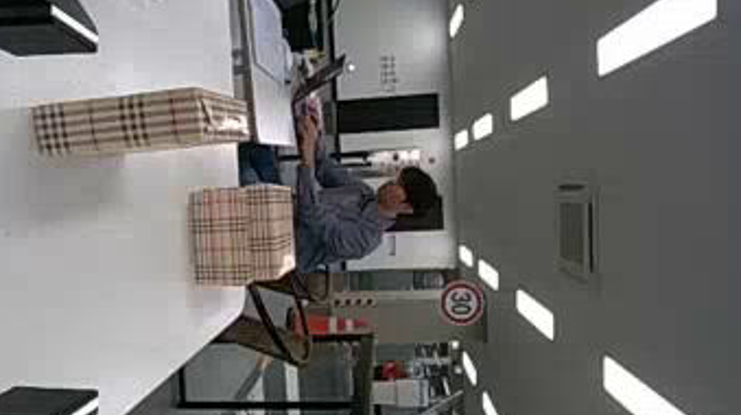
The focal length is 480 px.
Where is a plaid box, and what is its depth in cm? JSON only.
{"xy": [189, 116], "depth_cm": 27.0}
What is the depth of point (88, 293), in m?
0.329
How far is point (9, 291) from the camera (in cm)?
26.0
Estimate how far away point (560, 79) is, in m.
4.150
